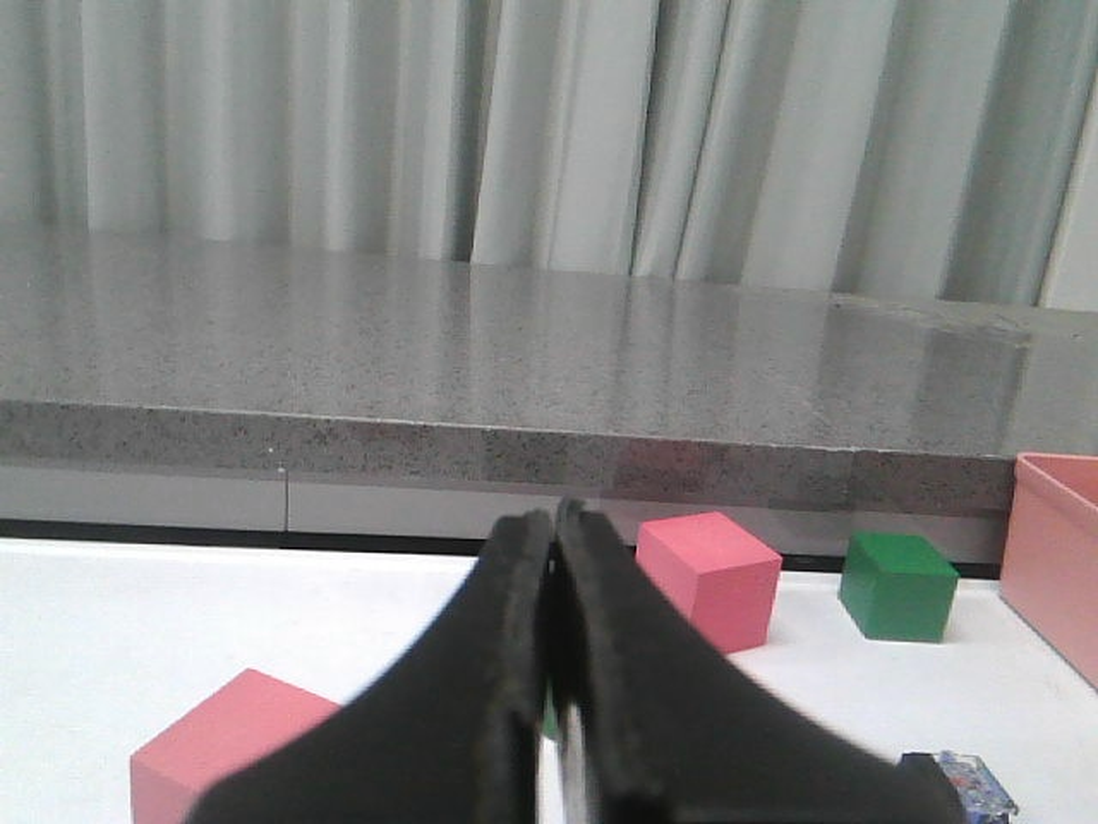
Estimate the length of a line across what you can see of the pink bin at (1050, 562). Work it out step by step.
Physical size ≈ 11.9 cm
Edges: (1049, 455), (1049, 642)
Size in pixels = 642 - 455 = 187 px
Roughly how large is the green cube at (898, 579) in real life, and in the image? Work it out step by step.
Physical size ≈ 6.6 cm
Edges: (893, 639), (903, 535)
Size in pixels = √((903 - 893)² + (639 - 535)²) = 104 px
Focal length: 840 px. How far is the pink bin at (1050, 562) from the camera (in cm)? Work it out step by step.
Depth = focal length × physical size / size in pixels = 840 × 11.9 / 187 = 53.5 cm
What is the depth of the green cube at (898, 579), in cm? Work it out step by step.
Depth = focal length × physical size / size in pixels = 840 × 6.6 / 104 = 53.3 cm
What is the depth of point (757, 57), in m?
1.09
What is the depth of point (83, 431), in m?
0.52
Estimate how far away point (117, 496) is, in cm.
54.1
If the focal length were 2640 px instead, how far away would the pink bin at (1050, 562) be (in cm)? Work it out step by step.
Depth = focal length × physical size / size in pixels = 2640 × 11.9 / 187 = 168.0 cm
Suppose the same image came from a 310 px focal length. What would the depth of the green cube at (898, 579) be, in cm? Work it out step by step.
Depth = focal length × physical size / size in pixels = 310 × 6.6 / 104 = 19.7 cm
